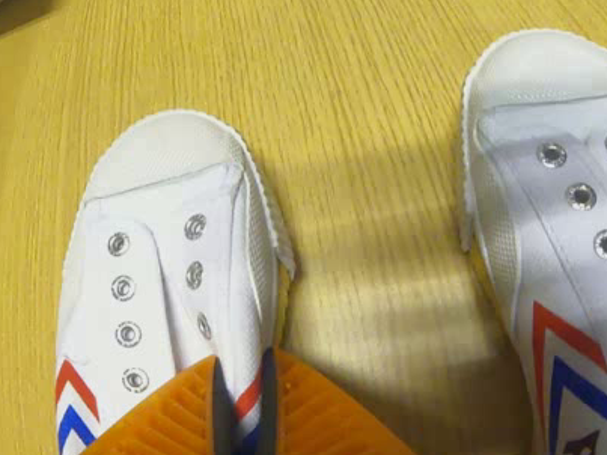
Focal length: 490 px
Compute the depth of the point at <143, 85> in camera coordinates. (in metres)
0.253
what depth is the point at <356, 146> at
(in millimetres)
209
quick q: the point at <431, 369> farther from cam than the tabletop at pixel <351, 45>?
No
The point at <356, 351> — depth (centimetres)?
18.4
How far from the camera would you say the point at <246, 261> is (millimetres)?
150
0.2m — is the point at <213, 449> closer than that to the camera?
Yes
